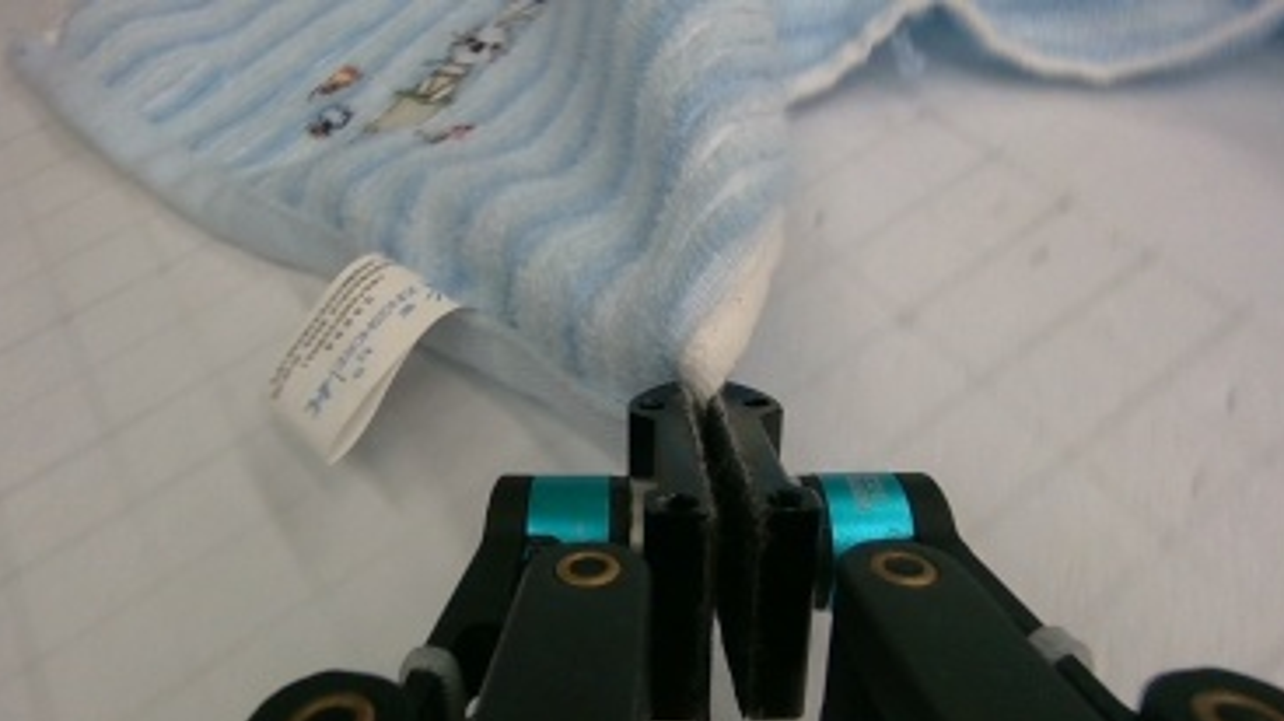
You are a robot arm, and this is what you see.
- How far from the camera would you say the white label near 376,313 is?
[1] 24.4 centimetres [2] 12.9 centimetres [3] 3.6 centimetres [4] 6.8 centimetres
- 2
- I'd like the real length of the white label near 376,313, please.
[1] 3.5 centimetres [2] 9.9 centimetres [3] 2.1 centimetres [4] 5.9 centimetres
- 1
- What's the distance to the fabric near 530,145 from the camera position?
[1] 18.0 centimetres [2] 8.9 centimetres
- 1
